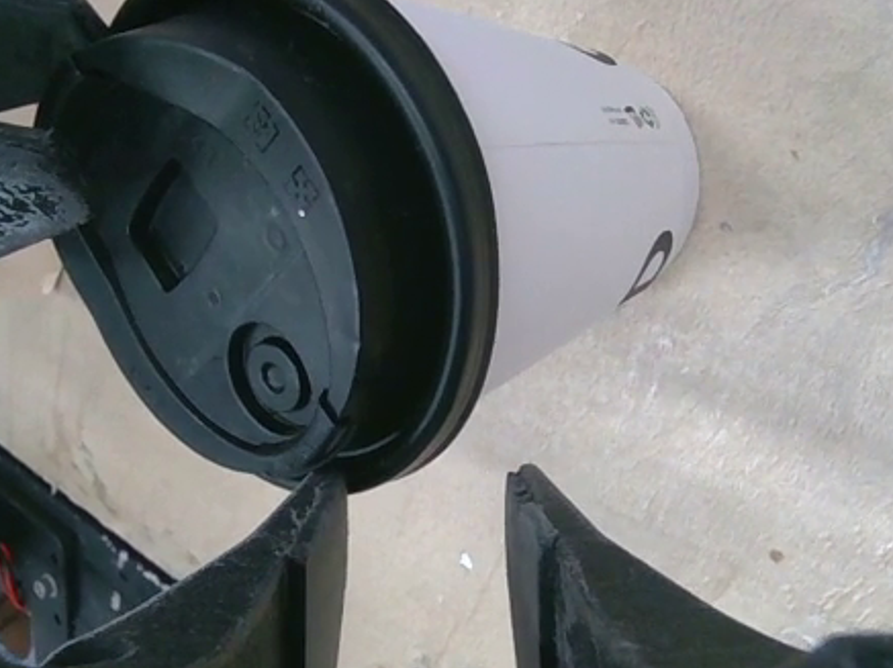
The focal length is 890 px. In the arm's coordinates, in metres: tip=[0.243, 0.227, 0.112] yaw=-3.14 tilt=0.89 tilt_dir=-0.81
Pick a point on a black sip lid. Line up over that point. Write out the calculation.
Black sip lid: at (283, 252)
Spot straight below the gripper: (693, 359)
Gap right in the image ~ -0.008 m
Gap up in the image ~ 0.040 m
Image right, in the arm's axes = (cos(yaw), sin(yaw)) = (cos(-3.14), sin(-3.14)) = (-1.000, -0.002)
Image up, in the arm's axes = (-sin(yaw), cos(yaw)) = (0.002, -1.000)
Move = gap right * image right + gap up * image up = -0.008 * (-1.000, -0.002) + 0.040 * (0.002, -1.000) = (0.008, -0.040) m
Goal = tip + move = (0.243, 0.227) + (0.008, -0.040) = (0.251, 0.187) m
Distance to move = sqrt(0.008**2 + (-0.040)**2) = 0.041 m
Lined up before moving (within 0.02 m)? 0.041 >= 0.02, so no
